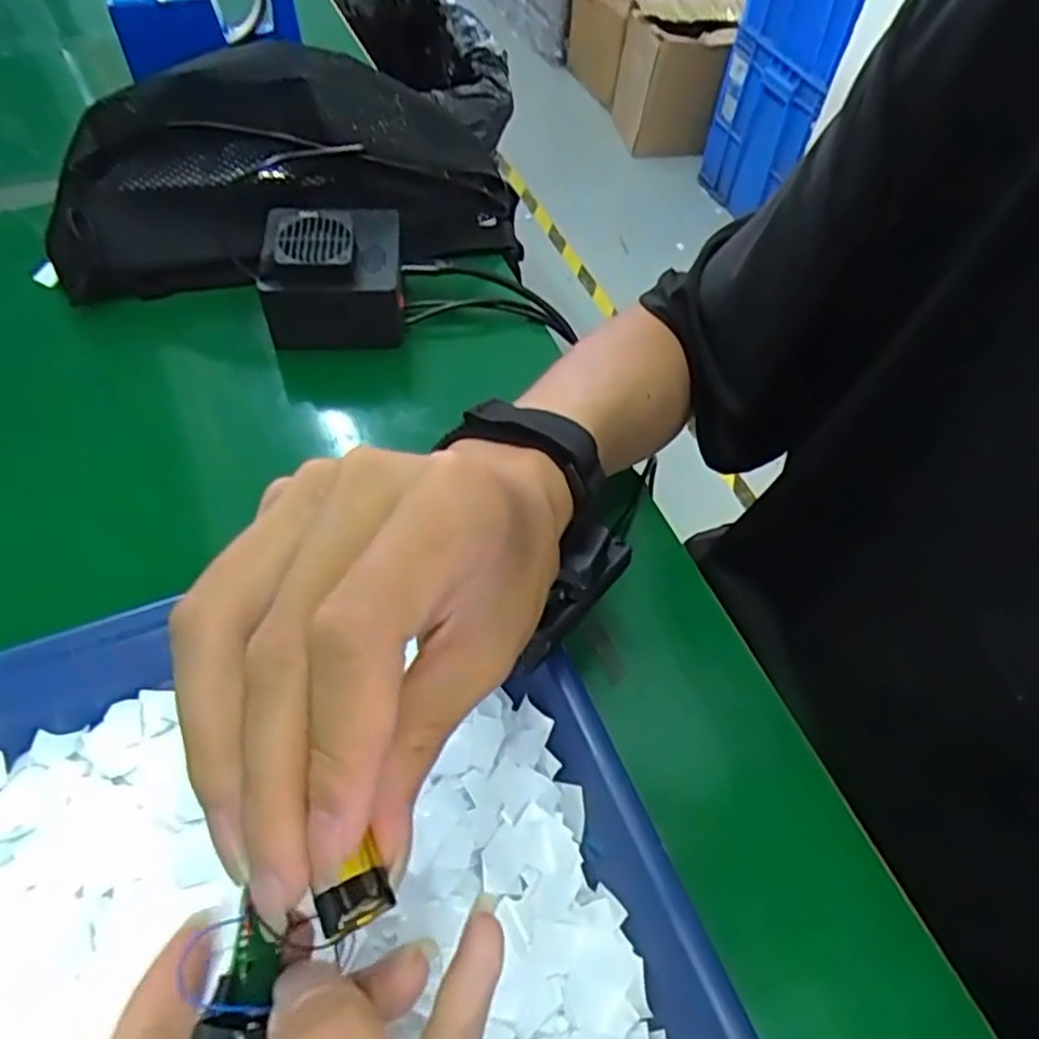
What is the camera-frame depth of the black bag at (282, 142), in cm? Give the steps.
Edge pixels: (46, 250), (518, 197)
Physical size parallel to the image plane ≈ 30.7 cm
Size in the image = √((518 - 46)² + (250 - 197)²) = 475 px
Focal length ≈ 730 px
Distance = focal length × physical size / size in the image = 730 × 30.7 / 475 = 47.2 cm
